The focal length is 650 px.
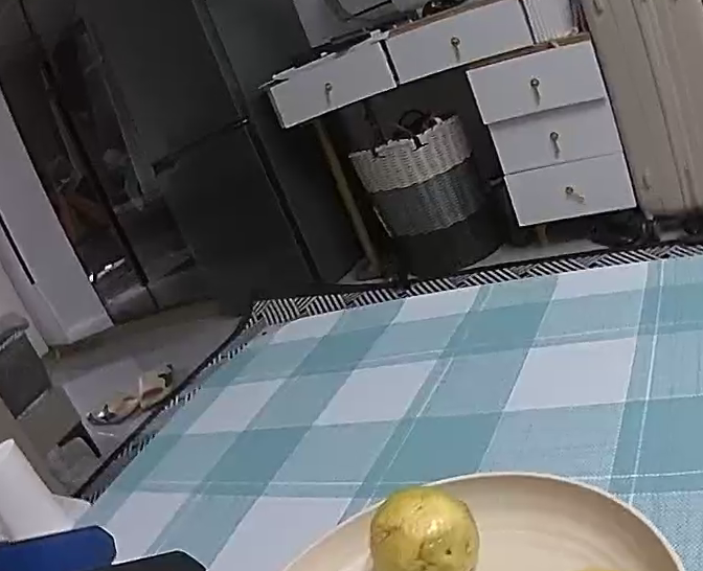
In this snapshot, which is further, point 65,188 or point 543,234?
point 65,188

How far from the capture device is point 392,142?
1825mm

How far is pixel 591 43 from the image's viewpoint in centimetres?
147.7

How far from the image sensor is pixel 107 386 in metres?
2.450

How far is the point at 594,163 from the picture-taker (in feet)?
5.323

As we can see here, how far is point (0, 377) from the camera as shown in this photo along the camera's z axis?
5.184 ft

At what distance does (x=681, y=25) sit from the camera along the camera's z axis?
1.326 meters

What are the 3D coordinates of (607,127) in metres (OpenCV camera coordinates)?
(0.644, -0.436, 1.556)

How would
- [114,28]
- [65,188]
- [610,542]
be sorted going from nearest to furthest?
1. [610,542]
2. [114,28]
3. [65,188]

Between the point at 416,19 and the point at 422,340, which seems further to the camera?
the point at 416,19

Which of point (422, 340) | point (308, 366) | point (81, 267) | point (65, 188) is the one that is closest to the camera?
point (422, 340)

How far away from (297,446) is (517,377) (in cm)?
16.1

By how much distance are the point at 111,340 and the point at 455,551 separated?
10.138 feet

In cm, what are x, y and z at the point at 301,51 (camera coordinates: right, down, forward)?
(-20.8, -87.9, 230.3)

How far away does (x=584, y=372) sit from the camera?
38.2 centimetres

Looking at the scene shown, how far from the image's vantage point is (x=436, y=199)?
188.0 centimetres

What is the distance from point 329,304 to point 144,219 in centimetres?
105.4

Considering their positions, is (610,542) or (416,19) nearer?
(610,542)

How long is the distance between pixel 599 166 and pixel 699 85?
1.182 ft

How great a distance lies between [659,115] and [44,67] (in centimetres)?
243.8

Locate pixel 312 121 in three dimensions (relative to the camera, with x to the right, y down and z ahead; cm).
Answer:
(-14.2, -55.2, 211.8)

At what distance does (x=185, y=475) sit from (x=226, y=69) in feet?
5.767

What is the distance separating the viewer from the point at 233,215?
7.351ft
